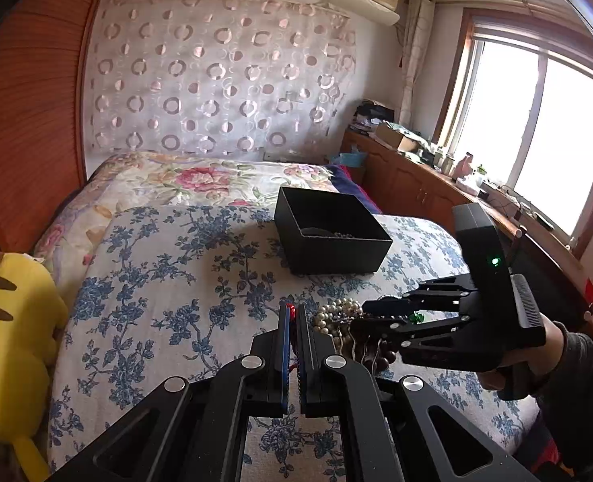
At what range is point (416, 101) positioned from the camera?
1.849 metres

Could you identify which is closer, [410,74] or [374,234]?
[374,234]

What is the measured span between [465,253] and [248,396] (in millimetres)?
142

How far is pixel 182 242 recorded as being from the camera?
298 mm

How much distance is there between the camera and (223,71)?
62.37 inches

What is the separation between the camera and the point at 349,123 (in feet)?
7.268

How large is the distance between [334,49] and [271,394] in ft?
7.946

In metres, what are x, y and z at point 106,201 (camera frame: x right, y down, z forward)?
(-0.702, -0.154, 0.714)

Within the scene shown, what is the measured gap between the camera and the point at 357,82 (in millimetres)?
1972

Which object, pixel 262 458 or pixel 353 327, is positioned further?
pixel 353 327

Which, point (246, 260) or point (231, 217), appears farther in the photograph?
point (231, 217)

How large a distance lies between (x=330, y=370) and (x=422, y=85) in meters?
2.520

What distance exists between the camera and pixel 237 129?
6.339ft

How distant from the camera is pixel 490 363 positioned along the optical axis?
0.382 ft

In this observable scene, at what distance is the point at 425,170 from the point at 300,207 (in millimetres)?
1457

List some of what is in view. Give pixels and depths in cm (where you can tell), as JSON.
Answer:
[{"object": "wooden sideboard", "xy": [422, 187], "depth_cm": 151.1}, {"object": "floral bedspread", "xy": [164, 300], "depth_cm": 22.1}, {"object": "yellow plush toy", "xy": [7, 340]}]

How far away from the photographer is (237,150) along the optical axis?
6.702ft

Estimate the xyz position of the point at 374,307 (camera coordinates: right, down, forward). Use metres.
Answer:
(0.081, 0.068, 0.241)
